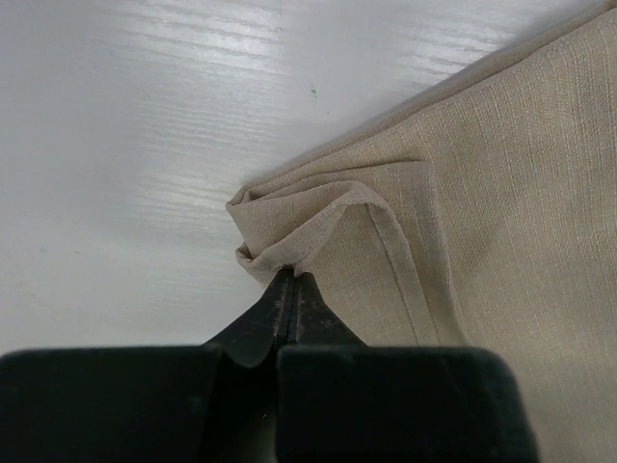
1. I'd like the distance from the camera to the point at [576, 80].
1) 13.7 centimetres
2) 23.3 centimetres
1) 13.7 centimetres
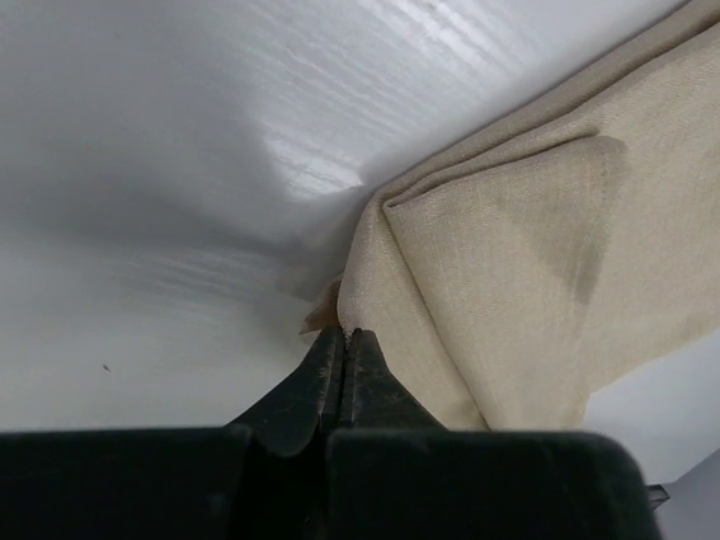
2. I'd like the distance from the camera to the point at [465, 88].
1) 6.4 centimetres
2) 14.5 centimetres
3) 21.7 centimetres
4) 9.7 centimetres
2) 14.5 centimetres
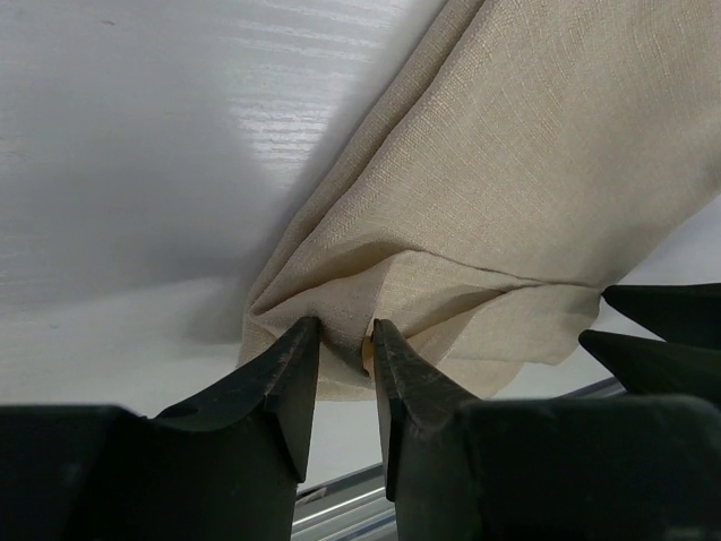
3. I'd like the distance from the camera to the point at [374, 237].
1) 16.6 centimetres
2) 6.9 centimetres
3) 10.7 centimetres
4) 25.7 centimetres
1) 16.6 centimetres
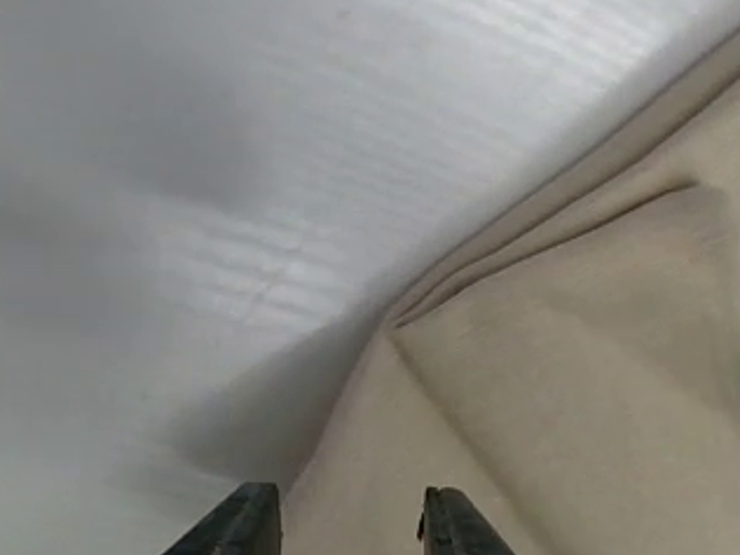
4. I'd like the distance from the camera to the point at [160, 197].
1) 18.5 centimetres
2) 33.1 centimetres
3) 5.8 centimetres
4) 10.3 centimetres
1) 18.5 centimetres
